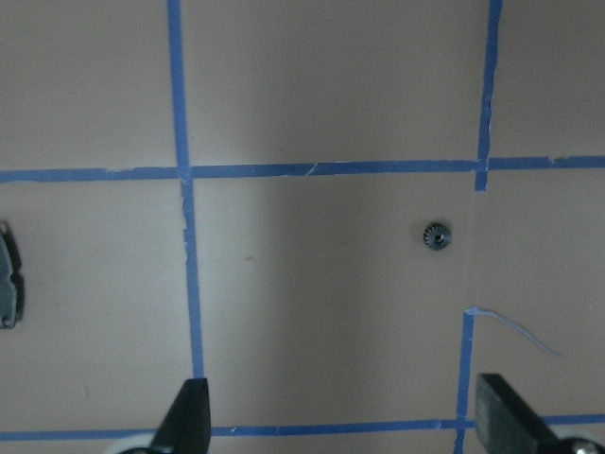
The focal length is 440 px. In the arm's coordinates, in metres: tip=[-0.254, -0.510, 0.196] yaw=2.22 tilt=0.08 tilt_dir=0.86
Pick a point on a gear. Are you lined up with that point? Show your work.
Gear: at (438, 235)
Where the gripper would land: (317, 249)
Offset right in the picture ≈ 0.102 m
Offset up in the picture ≈ 0.008 m
Picture right, in the arm's axes = (cos(yaw), sin(yaw)) = (cos(2.22), sin(2.22)) = (-0.605, 0.797)
Picture up, in the arm's axes = (-sin(yaw), cos(yaw)) = (-0.797, -0.605)
Move = offset right × picture right + offset up × picture up = 0.102 × (-0.605, 0.797) + 0.008 × (-0.797, -0.605) = (-0.068, 0.076) m
Goal = tip + move = (-0.254, -0.510) + (-0.068, 0.076) = (-0.322, -0.434) m
Distance to move = √((-0.068)² + 0.076²) = 0.102 m
Lined up (within 0.02 m)? 0.102 ≥ 0.02, so no
